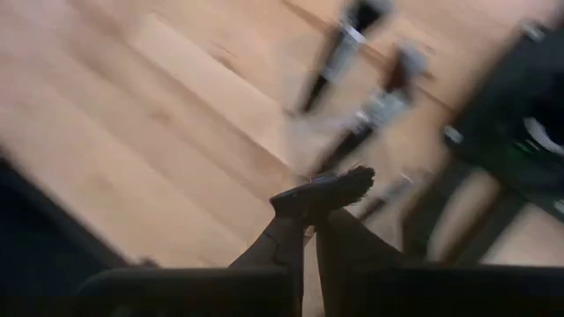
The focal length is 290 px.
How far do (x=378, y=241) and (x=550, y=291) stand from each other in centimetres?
3.6

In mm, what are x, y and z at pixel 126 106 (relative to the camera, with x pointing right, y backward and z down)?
(-176, -327, -62)

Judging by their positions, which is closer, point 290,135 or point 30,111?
point 290,135

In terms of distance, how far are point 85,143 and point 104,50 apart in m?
0.112

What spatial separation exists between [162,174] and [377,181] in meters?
0.233

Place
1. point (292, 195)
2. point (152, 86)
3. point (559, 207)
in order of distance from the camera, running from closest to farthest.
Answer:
1. point (292, 195)
2. point (559, 207)
3. point (152, 86)

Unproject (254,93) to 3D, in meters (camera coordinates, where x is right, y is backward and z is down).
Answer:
(-0.027, -0.304, -0.070)

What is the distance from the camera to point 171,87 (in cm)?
31.8

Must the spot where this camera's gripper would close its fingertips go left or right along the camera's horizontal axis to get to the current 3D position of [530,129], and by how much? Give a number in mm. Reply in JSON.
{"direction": "right", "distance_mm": 177}

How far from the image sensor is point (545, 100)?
0.637 feet

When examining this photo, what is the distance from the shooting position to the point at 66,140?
340 millimetres

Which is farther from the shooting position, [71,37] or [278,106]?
[71,37]

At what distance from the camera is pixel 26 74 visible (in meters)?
0.346

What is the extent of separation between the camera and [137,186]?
1.072 ft

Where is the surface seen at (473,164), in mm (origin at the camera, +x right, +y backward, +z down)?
(172, -252, 4)

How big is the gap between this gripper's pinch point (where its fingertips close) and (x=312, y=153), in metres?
0.190

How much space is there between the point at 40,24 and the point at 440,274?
0.470 meters

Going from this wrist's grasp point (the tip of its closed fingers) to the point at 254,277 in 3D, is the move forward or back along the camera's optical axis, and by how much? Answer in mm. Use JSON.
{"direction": "back", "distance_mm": 74}

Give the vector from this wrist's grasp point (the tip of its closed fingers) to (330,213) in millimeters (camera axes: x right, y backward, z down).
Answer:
(5, 21, -2)

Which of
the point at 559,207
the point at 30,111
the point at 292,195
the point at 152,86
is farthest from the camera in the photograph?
the point at 30,111

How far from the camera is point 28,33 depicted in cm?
34.4

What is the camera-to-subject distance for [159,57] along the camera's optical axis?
12.59 inches

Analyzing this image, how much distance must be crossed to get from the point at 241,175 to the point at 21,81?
0.301 meters

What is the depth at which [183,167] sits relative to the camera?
0.318m

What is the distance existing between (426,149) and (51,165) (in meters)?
0.426

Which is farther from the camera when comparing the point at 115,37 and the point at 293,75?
the point at 115,37

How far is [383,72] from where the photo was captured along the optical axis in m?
0.285
